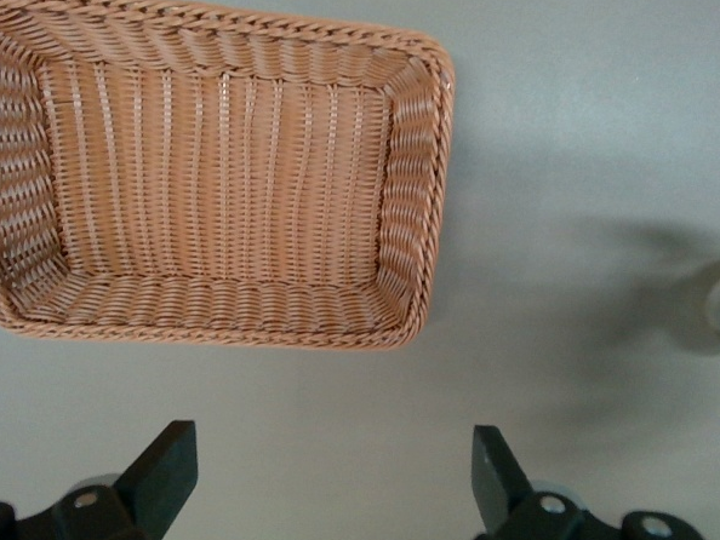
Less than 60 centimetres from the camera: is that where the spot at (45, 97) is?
yes

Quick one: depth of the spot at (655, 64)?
40.9 centimetres

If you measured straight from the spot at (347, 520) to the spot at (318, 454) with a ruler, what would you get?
9.8 centimetres

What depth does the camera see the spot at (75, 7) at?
30.1 centimetres

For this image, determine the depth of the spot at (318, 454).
49.8 centimetres

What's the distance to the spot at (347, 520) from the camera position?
52.9 centimetres

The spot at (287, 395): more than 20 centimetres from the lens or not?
yes

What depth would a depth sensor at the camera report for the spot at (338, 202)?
41.0 centimetres

